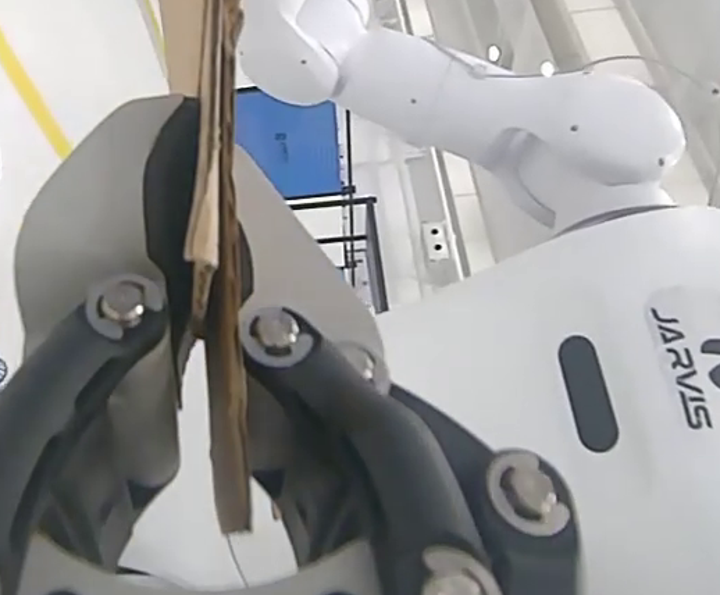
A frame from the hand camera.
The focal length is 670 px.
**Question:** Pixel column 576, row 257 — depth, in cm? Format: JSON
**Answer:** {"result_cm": 50.9}

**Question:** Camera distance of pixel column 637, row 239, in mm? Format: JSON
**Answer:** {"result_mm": 504}

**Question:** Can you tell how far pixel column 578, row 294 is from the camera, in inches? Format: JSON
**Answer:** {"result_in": 19.2}

